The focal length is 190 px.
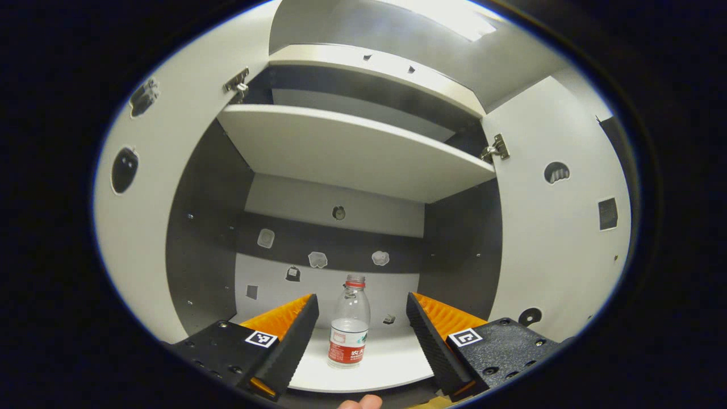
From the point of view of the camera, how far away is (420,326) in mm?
94

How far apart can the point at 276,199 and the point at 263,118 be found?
0.812 ft

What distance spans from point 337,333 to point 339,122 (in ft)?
1.125

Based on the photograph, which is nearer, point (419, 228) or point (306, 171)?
point (306, 171)

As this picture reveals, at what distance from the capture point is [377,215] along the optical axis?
466 mm

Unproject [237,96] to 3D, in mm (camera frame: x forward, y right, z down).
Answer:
(175, -189, -190)

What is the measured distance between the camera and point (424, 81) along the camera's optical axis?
0.275m

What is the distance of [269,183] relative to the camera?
0.411 meters

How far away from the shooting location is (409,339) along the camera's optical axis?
34.3 cm

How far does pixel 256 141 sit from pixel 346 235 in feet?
1.006

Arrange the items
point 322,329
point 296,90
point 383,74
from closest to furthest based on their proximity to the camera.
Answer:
point 383,74 < point 296,90 < point 322,329

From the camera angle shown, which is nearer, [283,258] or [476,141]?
[476,141]

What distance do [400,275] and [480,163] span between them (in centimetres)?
35.9

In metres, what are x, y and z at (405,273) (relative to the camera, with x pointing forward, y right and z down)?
(0.446, 0.117, 0.202)

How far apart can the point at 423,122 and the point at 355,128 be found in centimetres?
24.0

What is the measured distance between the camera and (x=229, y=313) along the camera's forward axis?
0.266 m

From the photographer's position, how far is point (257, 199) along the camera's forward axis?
15.43 inches

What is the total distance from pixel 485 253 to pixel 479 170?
0.172 m

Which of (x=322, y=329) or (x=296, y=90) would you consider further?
(x=322, y=329)

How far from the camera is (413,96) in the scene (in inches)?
11.69

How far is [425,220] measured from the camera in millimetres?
496

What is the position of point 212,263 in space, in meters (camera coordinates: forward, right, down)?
(0.228, -0.270, 0.117)

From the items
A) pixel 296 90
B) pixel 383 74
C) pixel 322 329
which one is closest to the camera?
pixel 383 74
